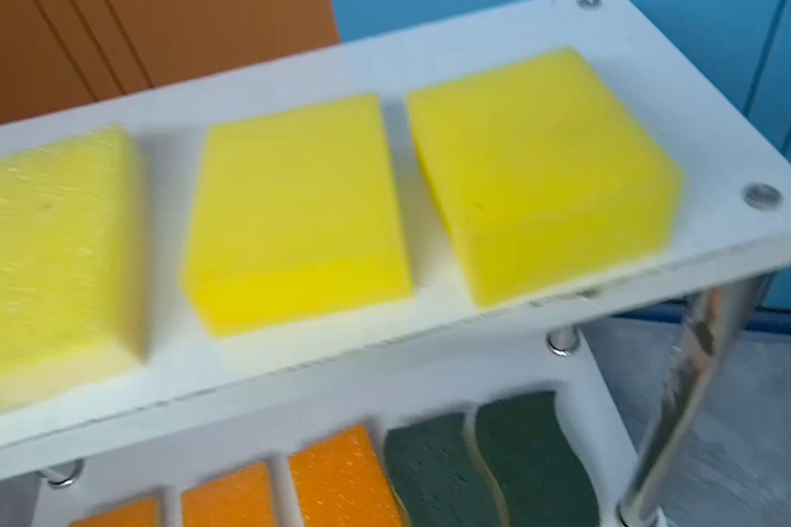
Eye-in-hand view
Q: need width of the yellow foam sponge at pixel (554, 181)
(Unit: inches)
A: Maybe 2.8 in.
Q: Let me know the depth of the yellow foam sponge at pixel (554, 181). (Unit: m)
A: It's 0.173 m away.
